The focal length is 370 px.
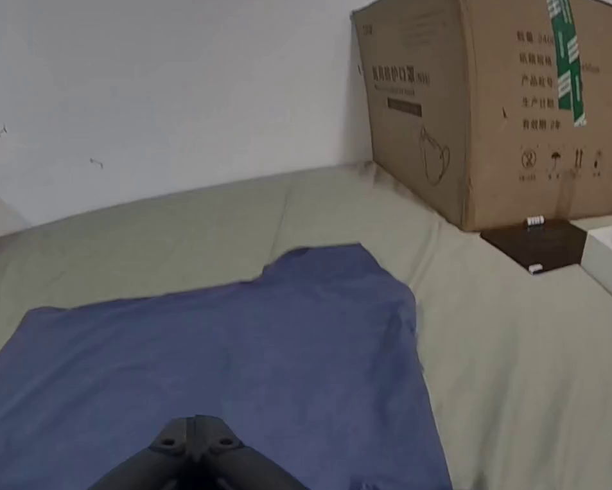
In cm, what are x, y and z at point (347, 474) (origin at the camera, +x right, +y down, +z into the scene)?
(4.9, 19.9, 28.6)

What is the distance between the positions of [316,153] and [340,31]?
0.401 m

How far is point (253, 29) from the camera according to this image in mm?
987

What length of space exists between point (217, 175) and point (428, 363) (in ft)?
3.097

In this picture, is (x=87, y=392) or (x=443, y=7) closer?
(x=87, y=392)

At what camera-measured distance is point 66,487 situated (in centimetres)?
24.4

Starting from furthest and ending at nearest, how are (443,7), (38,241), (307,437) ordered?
1. (38,241)
2. (443,7)
3. (307,437)

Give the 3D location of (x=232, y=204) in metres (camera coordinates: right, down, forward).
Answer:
(-0.192, -0.108, 0.952)

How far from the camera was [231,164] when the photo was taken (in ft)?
3.787

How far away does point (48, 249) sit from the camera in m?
0.851

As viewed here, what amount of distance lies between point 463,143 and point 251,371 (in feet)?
1.831

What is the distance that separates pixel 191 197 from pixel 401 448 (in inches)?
37.02

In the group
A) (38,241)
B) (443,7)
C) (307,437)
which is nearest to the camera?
(307,437)

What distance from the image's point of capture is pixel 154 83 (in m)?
0.998

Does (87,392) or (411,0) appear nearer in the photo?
(87,392)

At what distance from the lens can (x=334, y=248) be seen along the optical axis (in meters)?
0.666

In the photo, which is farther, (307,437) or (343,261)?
(343,261)

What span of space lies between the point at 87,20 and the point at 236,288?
3.243 feet

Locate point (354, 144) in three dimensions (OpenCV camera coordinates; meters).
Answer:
(0.170, -0.327, 1.198)

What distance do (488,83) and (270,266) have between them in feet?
1.699

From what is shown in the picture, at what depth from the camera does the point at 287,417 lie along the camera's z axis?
0.345m

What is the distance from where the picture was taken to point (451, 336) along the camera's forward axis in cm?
44.2

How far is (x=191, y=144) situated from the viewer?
1.103 m
